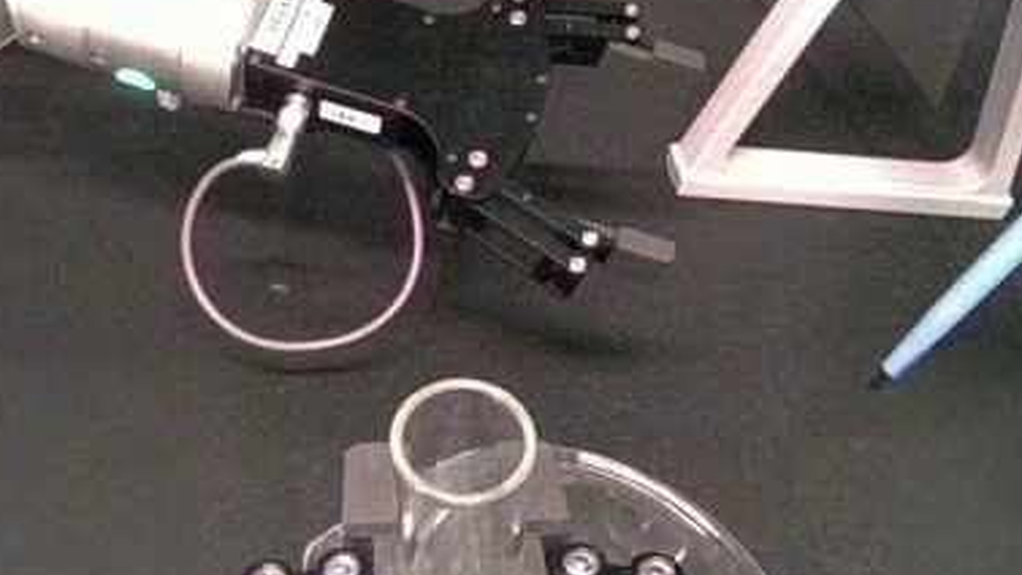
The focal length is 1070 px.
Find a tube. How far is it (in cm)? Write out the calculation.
Location: (464, 446)
Opposite edges: (399, 537), (521, 537)
Size in pixels = 521 − 399 = 122 px
Actual size ≈ 1.6 cm
Distance from the camera = focal length × actual size ÷ size in pixels = 1070 × 1.6 ÷ 122 = 14.0 cm
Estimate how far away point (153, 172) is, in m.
0.472
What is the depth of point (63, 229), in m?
0.436
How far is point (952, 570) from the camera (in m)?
0.360
